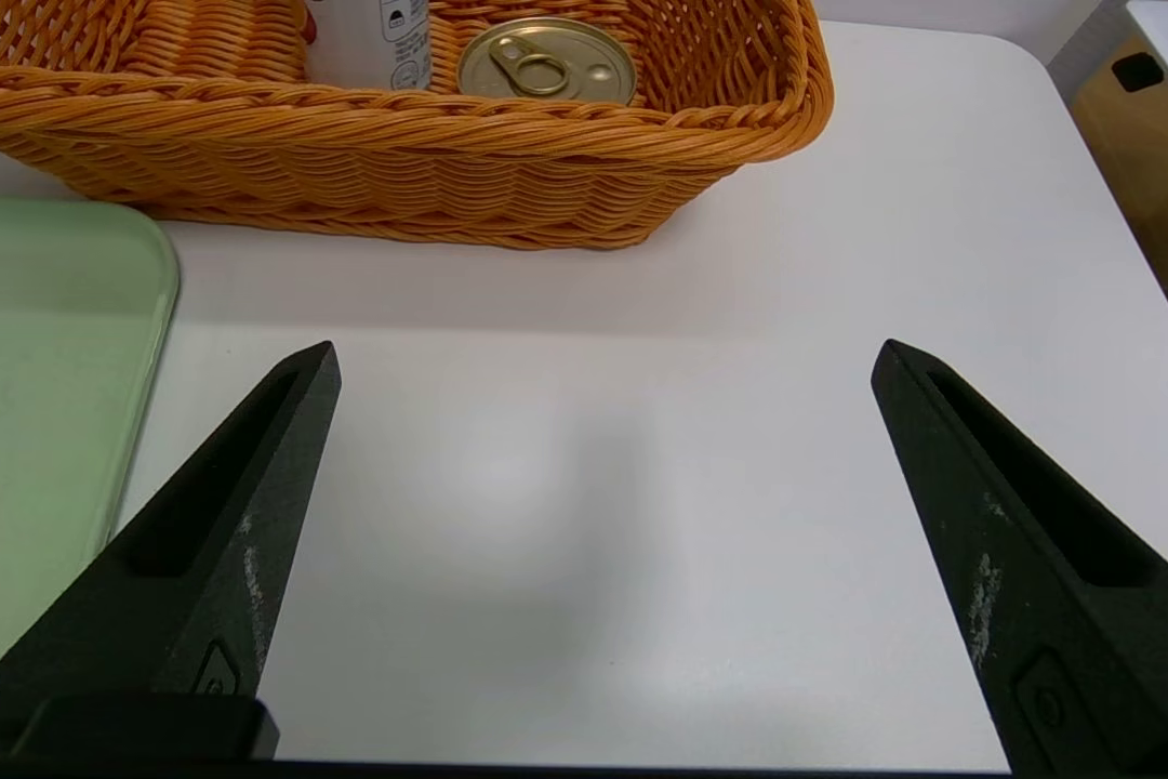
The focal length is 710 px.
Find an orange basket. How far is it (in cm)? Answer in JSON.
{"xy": [145, 95], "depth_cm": 18.7}
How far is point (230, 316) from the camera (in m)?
0.27
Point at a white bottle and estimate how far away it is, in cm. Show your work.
Position in the image: (371, 50)
Edges: (312, 44), (429, 44)
Apparent size = 429 − 312 = 117 px
Actual size ≈ 4.3 cm
Distance = focal length × actual size ÷ apparent size = 710 × 4.3 ÷ 117 = 26.1 cm
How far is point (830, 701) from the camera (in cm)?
21.5
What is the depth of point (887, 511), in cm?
25.0
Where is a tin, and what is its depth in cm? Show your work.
Position in the image: (544, 57)
Edges: (461, 54), (632, 62)
Apparent size = √((632 − 461)² + (62 − 54)²) = 171 px
Actual size ≈ 6.6 cm
Distance = focal length × actual size ÷ apparent size = 710 × 6.6 ÷ 171 = 27.4 cm
